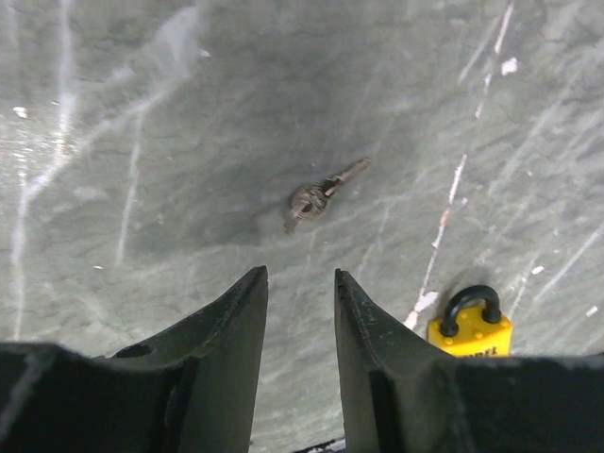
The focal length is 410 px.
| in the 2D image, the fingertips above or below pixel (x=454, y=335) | Above. |
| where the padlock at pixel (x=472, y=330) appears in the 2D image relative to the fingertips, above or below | Below. |
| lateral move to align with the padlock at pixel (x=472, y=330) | Right by 9.4 centimeters. |
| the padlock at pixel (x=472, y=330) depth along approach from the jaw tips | 2.1 centimeters. |
